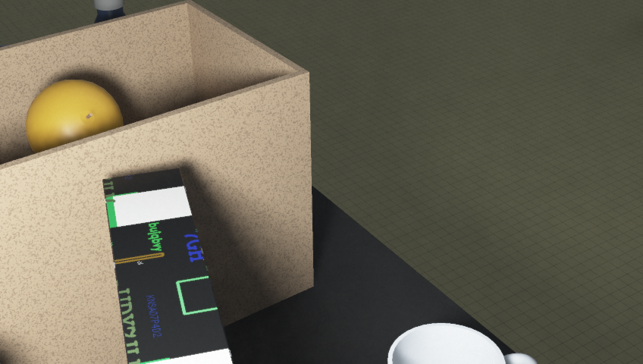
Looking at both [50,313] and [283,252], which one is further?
[283,252]

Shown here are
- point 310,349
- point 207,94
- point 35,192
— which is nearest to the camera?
point 35,192

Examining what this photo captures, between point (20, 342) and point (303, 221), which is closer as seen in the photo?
point (20, 342)

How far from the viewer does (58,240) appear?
707mm

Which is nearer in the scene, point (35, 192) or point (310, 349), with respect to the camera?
point (35, 192)

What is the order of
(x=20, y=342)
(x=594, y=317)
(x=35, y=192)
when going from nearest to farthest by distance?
(x=35, y=192)
(x=20, y=342)
(x=594, y=317)

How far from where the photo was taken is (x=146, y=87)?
0.93m

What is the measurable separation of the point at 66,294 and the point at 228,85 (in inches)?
10.30

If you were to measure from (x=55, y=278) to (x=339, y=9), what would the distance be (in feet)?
8.81

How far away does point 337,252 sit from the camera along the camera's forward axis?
94.1 cm

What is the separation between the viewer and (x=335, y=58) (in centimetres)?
296.8

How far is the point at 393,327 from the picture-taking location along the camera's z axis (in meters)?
0.84

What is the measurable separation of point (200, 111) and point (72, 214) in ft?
0.40

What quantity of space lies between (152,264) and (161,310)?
4.6 centimetres

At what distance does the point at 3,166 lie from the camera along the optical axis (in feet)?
2.16

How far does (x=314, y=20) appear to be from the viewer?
323.1cm

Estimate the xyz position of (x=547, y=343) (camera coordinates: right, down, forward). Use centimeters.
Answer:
(43.5, 31.2, 185.2)

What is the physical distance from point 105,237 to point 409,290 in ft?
0.98

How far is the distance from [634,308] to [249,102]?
140.3cm

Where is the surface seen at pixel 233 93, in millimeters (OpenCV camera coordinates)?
(-69, -69, 748)

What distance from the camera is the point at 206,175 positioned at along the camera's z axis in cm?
76.3

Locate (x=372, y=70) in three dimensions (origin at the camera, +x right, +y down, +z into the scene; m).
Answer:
(0.154, -0.337, 2.896)

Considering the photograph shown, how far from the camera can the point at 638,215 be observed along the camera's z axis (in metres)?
2.22
